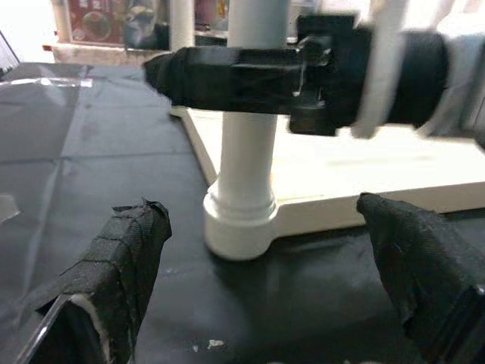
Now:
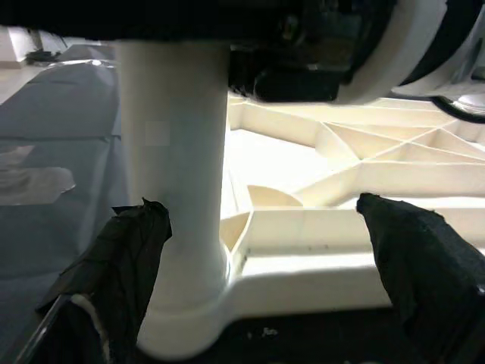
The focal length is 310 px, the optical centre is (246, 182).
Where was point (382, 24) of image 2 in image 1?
moved
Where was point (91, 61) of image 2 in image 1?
[39, 80]
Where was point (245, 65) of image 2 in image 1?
moved
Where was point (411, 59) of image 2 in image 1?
moved
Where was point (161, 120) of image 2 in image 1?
moved
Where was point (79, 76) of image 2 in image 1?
[28, 97]
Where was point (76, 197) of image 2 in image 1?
[20, 224]
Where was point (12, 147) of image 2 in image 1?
out of view
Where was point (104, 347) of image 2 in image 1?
on the gripper
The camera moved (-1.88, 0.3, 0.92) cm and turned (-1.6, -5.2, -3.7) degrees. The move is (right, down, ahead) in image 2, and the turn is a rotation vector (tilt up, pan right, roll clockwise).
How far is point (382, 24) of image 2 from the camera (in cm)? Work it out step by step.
Same point in image 1: it moved, so can't triangulate
Depth ≈ 7.7 cm
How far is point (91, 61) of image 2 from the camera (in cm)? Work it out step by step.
Same point in image 1: (39, 80)
Lens distortion: small
Corrected for the turn = (39, 80) rotated by (1.6, 5.2, 3.7) degrees = (82, 64)
Shift in x = 82 - 91 = -9 px, too small to triangulate
Depth ≈ 59.6 cm
